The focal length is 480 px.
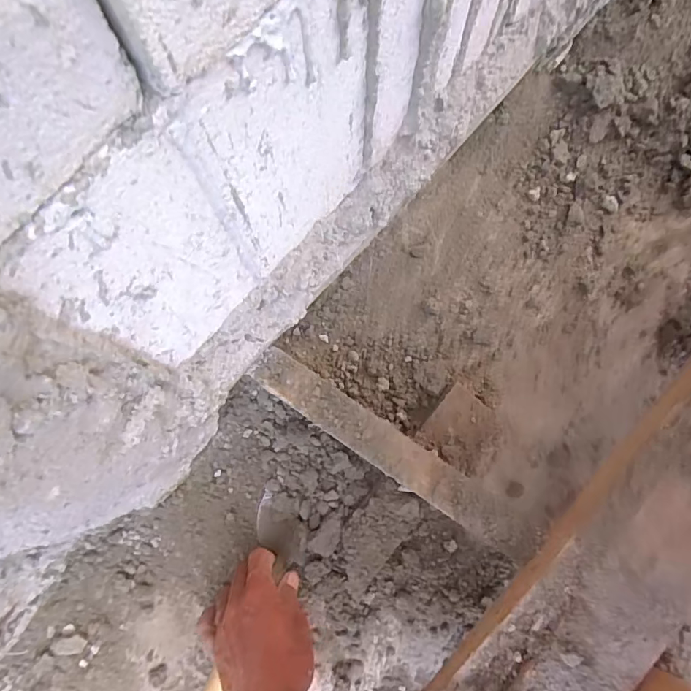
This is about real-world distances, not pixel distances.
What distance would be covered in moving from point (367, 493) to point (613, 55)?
1.791ft

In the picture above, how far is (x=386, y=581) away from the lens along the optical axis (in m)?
0.511

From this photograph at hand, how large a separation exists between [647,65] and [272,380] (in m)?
0.533

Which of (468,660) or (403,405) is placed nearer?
(468,660)

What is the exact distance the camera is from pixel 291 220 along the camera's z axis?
33.1 centimetres

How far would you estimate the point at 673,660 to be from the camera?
396 millimetres

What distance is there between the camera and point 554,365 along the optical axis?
0.565 meters

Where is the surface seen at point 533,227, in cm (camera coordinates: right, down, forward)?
(22.4, -14.1, 57.6)

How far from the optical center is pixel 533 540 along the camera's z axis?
0.419 metres

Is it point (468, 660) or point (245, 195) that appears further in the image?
point (468, 660)

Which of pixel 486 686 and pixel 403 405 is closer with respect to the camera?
pixel 486 686

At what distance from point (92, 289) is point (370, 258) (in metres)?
0.347

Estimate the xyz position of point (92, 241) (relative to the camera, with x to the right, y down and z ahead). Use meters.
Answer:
(-0.100, -0.041, 0.191)

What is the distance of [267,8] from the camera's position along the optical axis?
17.8cm

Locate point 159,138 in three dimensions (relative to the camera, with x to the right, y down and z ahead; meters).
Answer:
(-0.070, -0.078, 0.183)

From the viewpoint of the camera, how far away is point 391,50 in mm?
275

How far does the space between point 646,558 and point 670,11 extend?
546 millimetres

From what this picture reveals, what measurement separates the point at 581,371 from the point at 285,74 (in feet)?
1.611

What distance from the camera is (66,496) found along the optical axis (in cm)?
26.6

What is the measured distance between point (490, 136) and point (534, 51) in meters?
0.115

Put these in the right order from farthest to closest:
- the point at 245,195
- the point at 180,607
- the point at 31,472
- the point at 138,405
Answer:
1. the point at 180,607
2. the point at 138,405
3. the point at 245,195
4. the point at 31,472

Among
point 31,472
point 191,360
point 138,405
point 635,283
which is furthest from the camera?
point 635,283

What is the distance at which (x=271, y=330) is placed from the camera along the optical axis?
408mm
